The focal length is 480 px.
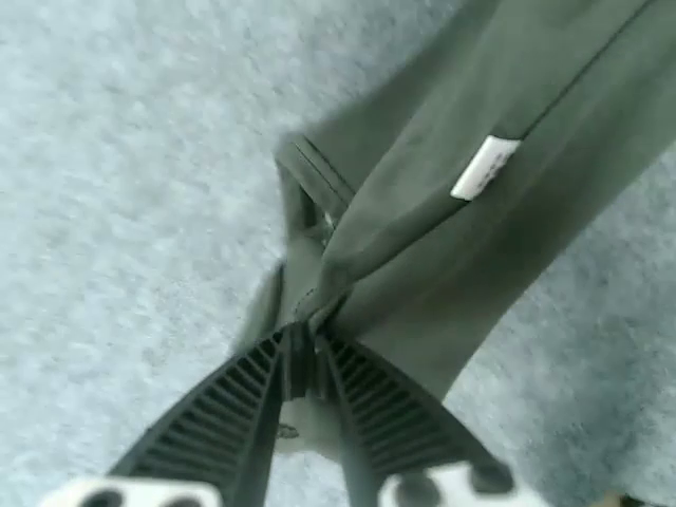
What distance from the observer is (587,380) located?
0.233 m

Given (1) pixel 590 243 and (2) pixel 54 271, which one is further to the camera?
(2) pixel 54 271

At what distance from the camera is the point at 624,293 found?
9.12 inches

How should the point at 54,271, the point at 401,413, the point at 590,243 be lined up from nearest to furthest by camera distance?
1. the point at 401,413
2. the point at 590,243
3. the point at 54,271

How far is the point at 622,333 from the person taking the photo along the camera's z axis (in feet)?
0.762

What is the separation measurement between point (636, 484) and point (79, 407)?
0.326 m

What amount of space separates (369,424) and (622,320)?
0.192 metres

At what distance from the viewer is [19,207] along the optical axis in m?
0.302

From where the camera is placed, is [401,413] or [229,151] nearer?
[401,413]

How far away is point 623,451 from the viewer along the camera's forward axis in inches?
9.25

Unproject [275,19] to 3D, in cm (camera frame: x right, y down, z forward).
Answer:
(-2.7, -11.8, 24.9)

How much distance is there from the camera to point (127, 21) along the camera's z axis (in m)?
0.266

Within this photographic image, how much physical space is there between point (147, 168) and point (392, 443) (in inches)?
9.35

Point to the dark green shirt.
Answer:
(444, 202)

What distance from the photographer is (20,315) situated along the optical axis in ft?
1.041

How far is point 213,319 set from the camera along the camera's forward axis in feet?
0.932

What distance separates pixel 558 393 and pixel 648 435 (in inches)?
1.84

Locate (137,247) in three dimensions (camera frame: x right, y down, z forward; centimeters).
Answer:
(-11.4, 0.0, 29.0)
